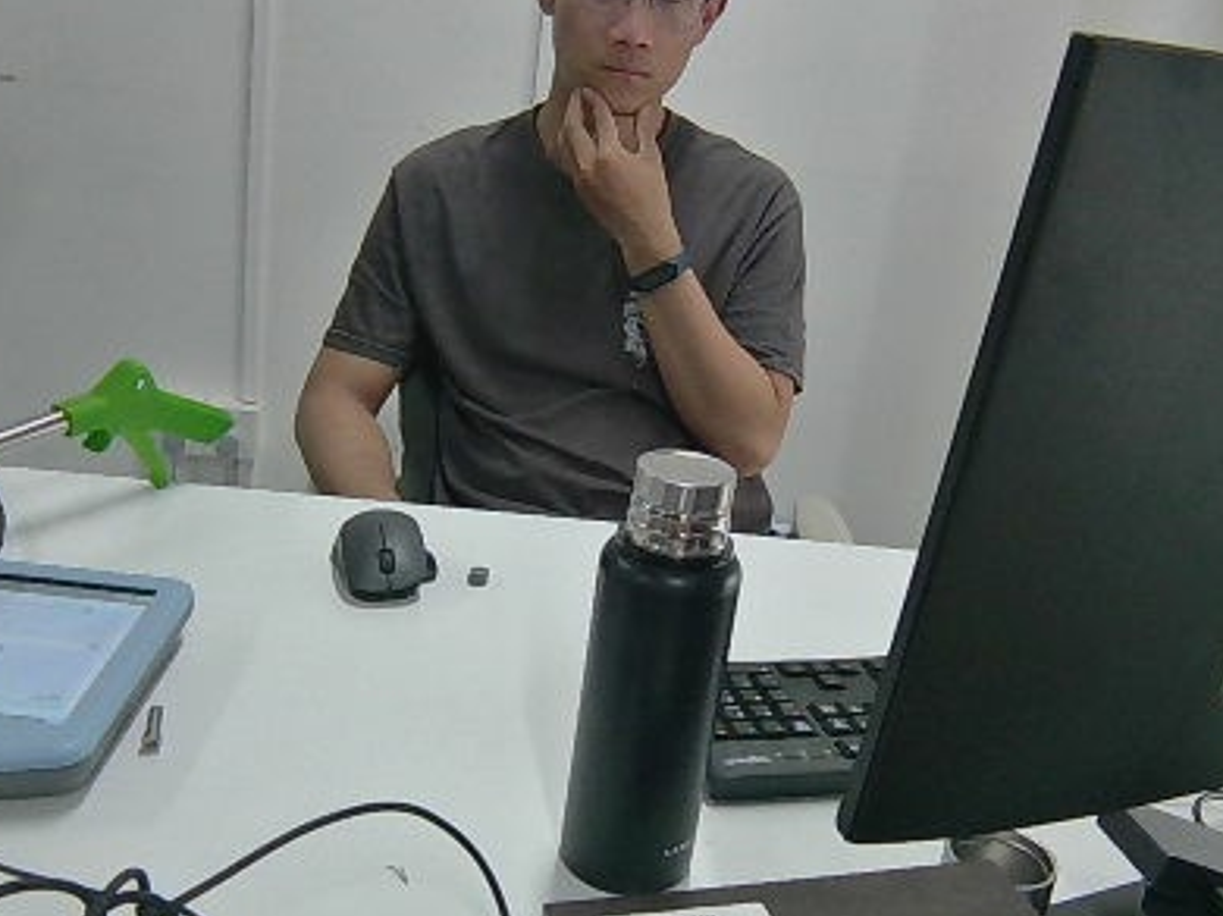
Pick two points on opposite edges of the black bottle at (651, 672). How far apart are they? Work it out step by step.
Actual size ≈ 6.4 cm
Endpoints: (586, 661), (716, 683)
Size in pixels = sqrt((716 - 586)^2 + (683 - 661)^2) = 132 px
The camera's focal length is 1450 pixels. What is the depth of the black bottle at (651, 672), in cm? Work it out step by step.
Depth = focal length * actual size / size in pixels = 1450 * 6.4 / 132 = 70.3 cm
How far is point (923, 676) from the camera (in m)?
0.547
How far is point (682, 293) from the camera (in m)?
1.418
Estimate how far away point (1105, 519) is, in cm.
54.4
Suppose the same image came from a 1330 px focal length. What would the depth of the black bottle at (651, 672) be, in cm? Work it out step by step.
Depth = focal length * actual size / size in pixels = 1330 * 6.4 / 132 = 64.5 cm
